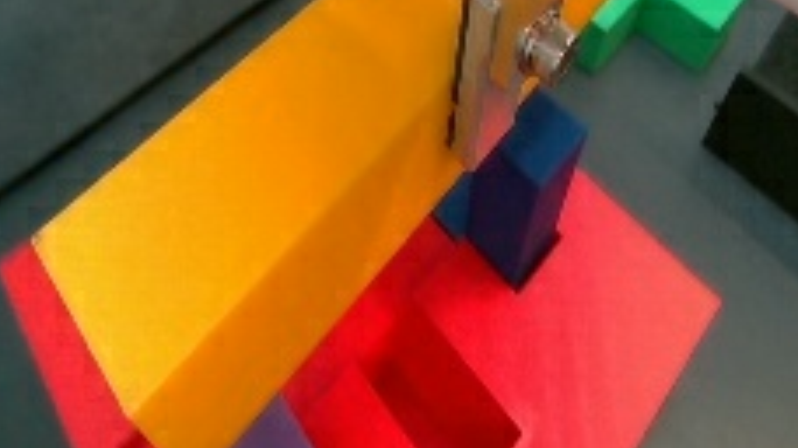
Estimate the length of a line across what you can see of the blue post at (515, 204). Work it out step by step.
True span ~ 6.2 cm
Opposite edges: (480, 254), (575, 124)
Apparent span = sqrt((575 - 480)**2 + (254 - 124)**2) = 161 px
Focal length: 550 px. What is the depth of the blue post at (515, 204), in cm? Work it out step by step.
Depth = focal length * true span / apparent span = 550 * 6.2 / 161 = 21.2 cm
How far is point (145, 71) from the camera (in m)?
0.370
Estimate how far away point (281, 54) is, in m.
0.124
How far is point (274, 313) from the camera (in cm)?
10.6
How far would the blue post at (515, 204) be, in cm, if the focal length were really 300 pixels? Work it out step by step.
Depth = focal length * true span / apparent span = 300 * 6.2 / 161 = 11.6 cm
